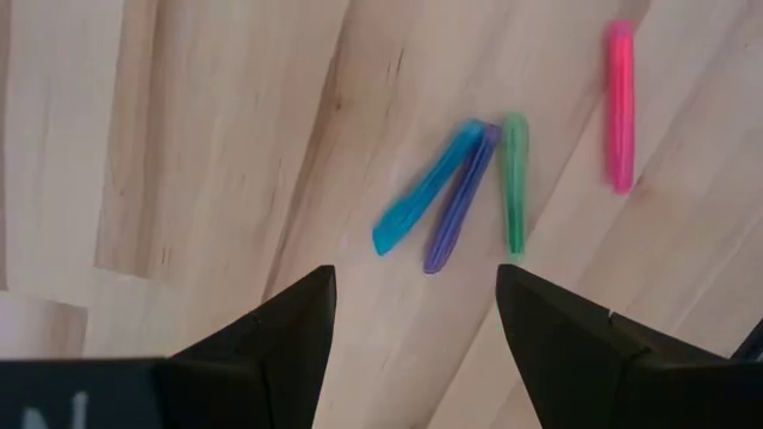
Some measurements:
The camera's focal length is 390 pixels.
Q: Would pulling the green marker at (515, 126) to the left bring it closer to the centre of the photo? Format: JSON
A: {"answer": "yes"}
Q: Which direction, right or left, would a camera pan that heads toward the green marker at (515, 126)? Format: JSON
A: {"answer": "right"}
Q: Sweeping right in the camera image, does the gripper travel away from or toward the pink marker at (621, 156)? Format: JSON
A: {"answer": "toward"}
